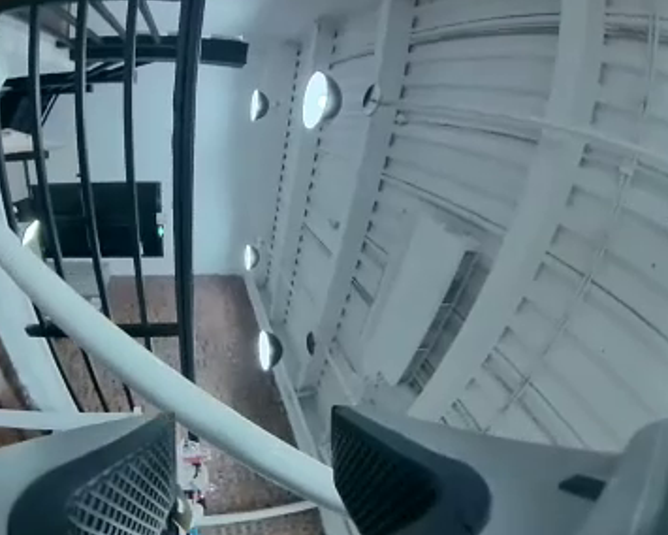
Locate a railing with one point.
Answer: (185, 127)
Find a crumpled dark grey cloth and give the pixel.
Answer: can't see any crumpled dark grey cloth
